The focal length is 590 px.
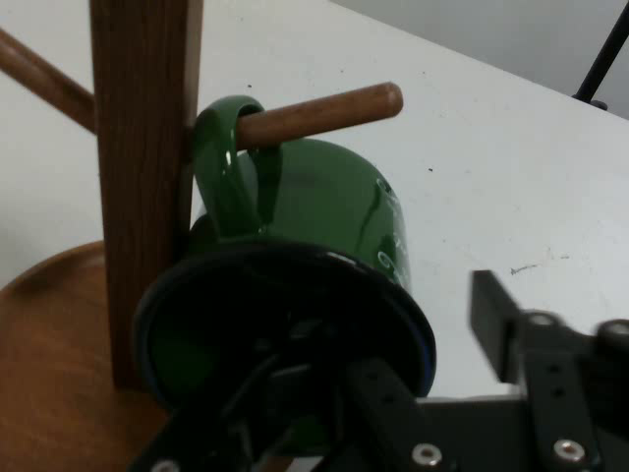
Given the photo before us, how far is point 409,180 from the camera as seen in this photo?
1.375ft

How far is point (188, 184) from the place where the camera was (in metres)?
0.178

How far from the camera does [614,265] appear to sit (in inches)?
15.53

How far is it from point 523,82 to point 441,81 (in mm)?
88

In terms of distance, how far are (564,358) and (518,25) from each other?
0.899m

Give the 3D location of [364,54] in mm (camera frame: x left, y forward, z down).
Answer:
(-45, 544, -165)

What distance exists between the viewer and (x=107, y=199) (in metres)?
0.171

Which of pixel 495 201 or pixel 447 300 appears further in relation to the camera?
pixel 495 201

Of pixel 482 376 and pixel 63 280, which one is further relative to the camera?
pixel 482 376

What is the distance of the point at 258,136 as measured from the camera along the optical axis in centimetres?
16.1

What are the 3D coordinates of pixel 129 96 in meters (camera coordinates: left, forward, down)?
(0.046, 0.147, -0.034)

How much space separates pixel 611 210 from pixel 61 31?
0.433m

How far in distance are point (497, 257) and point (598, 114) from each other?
0.850 feet

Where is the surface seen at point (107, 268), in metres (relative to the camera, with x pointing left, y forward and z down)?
(0.067, 0.192, 0.011)

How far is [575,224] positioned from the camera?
42.0cm

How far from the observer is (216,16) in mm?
535

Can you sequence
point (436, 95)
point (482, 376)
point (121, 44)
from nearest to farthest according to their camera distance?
point (121, 44), point (482, 376), point (436, 95)

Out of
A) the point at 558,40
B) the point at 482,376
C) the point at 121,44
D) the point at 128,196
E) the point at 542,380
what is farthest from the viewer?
the point at 558,40

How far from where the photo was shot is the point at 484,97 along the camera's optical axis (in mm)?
530

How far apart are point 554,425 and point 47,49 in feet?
1.443

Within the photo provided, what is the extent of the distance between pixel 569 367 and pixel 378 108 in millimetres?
76

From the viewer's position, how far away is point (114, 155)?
0.524ft

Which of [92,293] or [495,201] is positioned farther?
[495,201]
